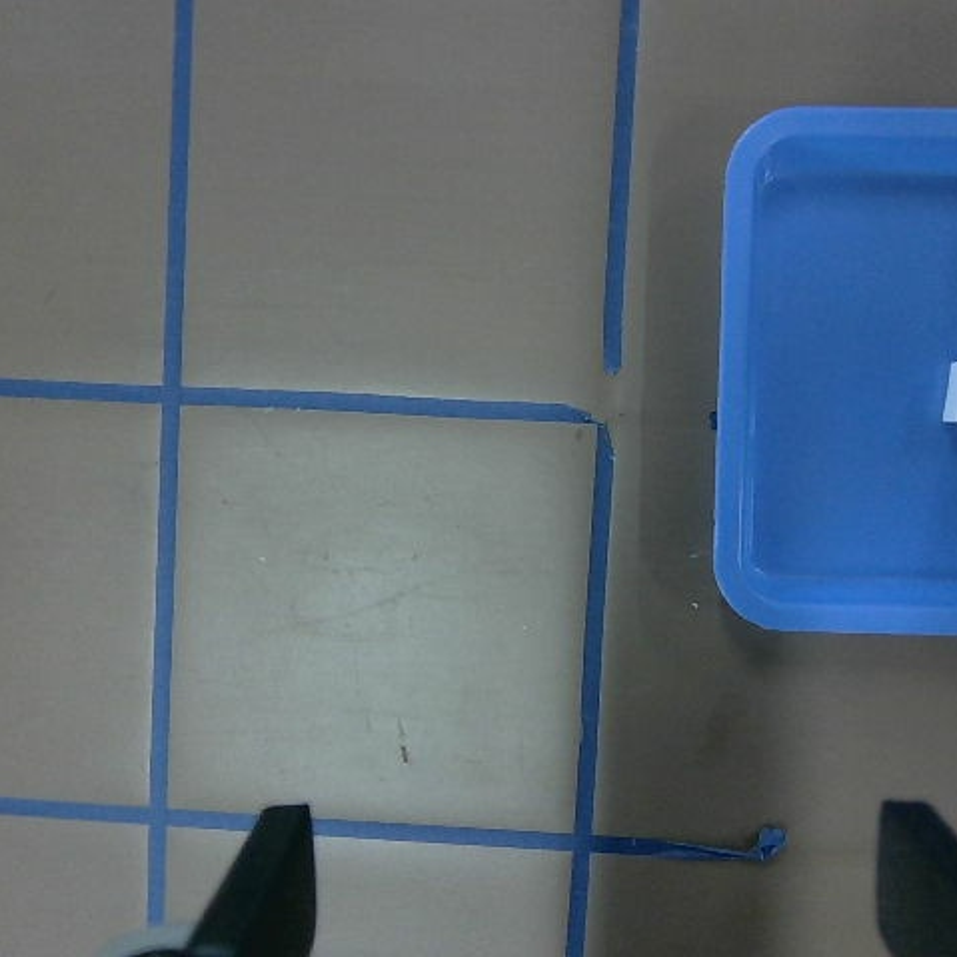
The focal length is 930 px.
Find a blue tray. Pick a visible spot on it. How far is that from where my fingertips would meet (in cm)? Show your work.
Where the fingertips would meet: pixel (600, 813), depth: about 16.0 cm
Blue tray: pixel (904, 242), depth: about 49.6 cm
Ahead = object depth - fingertip depth = 49.6 - 16.0 = 33.6 cm
Right of the fingertips: about 18.8 cm
Down from the fingertips: about -18.5 cm
Straight-line distance = sqrt(ahead^2 + right^2 + down^2) = sqrt(33.6^2 + 18.8^2 + (-18.5)^2) = 42.7 cm
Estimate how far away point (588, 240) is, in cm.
50.3
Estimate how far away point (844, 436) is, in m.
0.502
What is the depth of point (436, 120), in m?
0.502
